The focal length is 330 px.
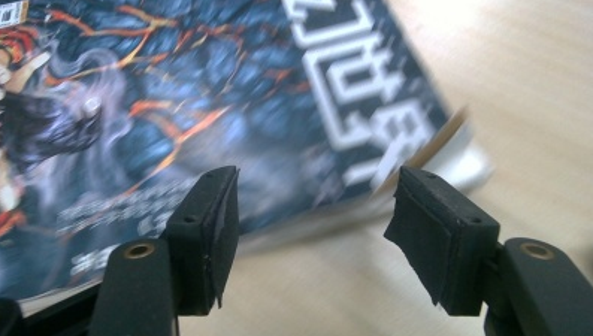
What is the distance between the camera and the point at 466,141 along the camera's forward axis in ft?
0.497

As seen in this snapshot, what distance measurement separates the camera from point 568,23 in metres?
0.178

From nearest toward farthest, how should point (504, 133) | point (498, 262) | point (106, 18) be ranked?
point (498, 262)
point (504, 133)
point (106, 18)

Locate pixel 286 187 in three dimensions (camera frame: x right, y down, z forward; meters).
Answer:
(-0.004, 0.008, 0.136)

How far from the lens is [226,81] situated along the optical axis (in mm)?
158

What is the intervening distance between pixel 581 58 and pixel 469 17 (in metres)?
0.058

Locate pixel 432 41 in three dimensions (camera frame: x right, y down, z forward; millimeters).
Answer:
(73, -69, 176)

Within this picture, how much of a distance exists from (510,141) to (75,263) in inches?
7.74

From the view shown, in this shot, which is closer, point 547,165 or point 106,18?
point 547,165

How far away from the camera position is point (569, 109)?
158 mm

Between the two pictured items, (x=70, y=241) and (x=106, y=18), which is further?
(x=106, y=18)

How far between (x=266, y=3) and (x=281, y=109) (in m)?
0.069

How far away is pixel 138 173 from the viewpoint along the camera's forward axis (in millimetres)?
141

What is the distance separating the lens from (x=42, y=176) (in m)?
0.143

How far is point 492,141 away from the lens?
152mm

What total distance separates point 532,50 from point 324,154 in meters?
0.128

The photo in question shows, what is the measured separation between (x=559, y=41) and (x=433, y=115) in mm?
92

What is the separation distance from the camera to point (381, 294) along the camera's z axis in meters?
0.129

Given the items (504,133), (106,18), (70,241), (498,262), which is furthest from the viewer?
(106,18)

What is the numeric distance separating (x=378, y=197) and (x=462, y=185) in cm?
4.0

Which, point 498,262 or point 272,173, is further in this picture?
point 272,173

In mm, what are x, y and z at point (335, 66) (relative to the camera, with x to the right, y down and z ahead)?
(19, -49, 158)

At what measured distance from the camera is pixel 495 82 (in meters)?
0.165
